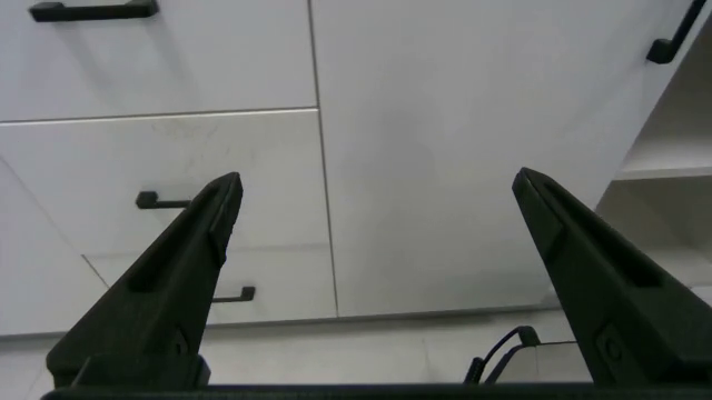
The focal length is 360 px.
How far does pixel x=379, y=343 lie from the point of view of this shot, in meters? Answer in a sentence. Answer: The distance from the camera to pixel x=379, y=343 is 0.733 m.
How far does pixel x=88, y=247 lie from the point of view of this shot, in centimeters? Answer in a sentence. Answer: The estimated depth of pixel x=88, y=247 from the camera is 52.3 cm.
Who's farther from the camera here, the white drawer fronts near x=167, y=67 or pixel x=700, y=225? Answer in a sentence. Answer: Checking the white drawer fronts near x=167, y=67 against pixel x=700, y=225, the farther from the camera turns out to be pixel x=700, y=225.
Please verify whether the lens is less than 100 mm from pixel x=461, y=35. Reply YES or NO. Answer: NO
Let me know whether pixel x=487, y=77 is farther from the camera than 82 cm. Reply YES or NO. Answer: NO
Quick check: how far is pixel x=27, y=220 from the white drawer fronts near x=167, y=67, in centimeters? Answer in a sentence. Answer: Measured point to point, pixel x=27, y=220 and the white drawer fronts near x=167, y=67 are 32.3 cm apart.
